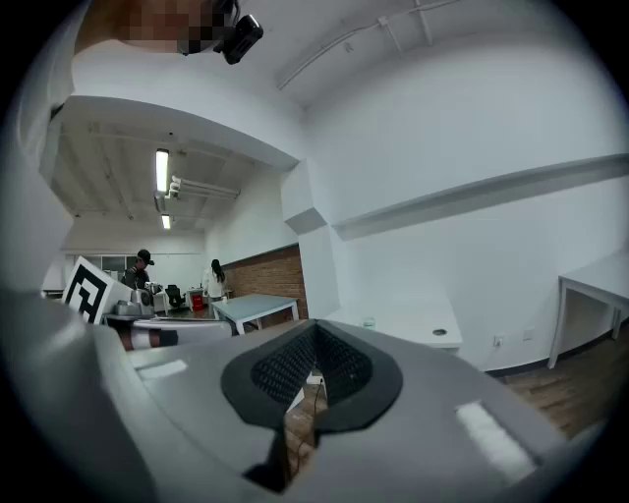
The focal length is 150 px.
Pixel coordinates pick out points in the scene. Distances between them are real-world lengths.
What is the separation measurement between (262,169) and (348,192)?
5.858ft

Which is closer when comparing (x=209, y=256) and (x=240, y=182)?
(x=240, y=182)

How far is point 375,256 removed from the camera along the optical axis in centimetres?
119.4

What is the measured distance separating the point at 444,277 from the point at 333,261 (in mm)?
866

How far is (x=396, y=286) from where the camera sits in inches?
42.36

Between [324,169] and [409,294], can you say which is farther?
[324,169]

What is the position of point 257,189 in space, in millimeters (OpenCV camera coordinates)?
(-998, -987, 2338)

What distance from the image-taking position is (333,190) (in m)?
1.280

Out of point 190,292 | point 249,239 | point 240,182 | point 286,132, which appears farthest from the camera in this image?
point 190,292

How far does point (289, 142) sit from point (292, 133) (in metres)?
0.198

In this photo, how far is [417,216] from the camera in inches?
38.47

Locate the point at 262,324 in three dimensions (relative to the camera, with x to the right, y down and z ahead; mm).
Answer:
(-949, 1406, 2413)

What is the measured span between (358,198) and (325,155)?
613mm

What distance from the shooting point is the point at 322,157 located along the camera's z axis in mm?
1360

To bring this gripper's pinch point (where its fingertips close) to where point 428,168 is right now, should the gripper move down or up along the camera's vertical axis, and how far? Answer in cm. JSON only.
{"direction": "up", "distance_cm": 57.7}

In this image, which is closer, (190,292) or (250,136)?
(250,136)

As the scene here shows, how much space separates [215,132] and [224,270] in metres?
3.825

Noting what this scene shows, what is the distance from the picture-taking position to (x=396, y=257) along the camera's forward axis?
1.084 meters

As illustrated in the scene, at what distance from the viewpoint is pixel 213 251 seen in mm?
4227

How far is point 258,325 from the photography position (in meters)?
2.419

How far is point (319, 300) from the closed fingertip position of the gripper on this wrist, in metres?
1.305

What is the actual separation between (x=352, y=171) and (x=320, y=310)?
4.197 ft

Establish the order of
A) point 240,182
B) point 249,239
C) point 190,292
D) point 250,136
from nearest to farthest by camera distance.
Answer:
point 250,136 < point 249,239 < point 240,182 < point 190,292

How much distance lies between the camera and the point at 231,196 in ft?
9.614

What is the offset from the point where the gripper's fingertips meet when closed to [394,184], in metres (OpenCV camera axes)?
(0.569, -0.500, 0.830)

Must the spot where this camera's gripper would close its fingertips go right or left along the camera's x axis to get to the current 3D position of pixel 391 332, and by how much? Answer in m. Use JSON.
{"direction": "right", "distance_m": 0.378}

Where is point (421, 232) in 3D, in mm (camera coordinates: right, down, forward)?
(782, -108, 961)
